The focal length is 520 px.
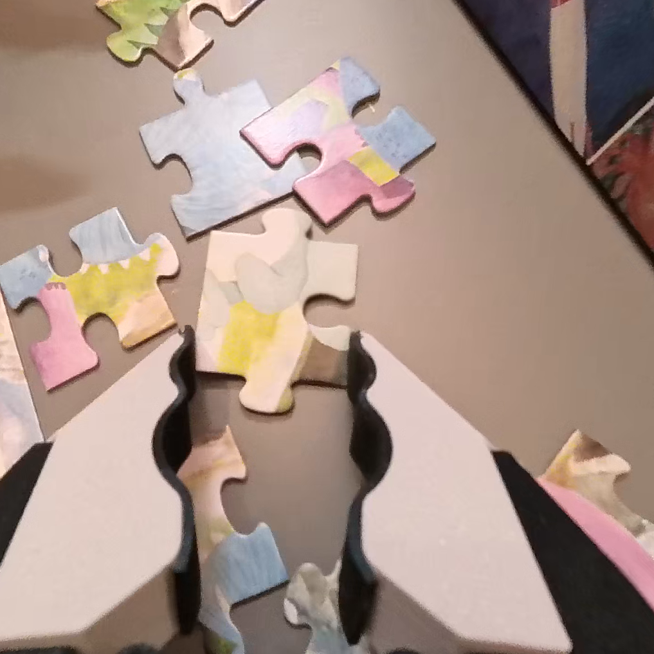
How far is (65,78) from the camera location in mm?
190

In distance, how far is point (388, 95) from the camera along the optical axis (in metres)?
0.189

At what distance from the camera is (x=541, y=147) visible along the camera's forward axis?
0.182 meters

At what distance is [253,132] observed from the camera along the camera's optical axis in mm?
181

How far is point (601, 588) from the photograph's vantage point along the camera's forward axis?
0.069m

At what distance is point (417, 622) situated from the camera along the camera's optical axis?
6.4cm

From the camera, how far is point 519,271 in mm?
167

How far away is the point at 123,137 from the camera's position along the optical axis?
182mm

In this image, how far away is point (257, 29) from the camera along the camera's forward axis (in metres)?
0.198

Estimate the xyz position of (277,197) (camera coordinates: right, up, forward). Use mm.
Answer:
(-18, 41, 174)

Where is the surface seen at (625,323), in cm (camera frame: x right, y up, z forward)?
(8.5, -0.1, 16.2)

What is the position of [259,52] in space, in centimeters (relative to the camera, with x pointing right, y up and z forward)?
(-2.6, 9.6, 19.5)
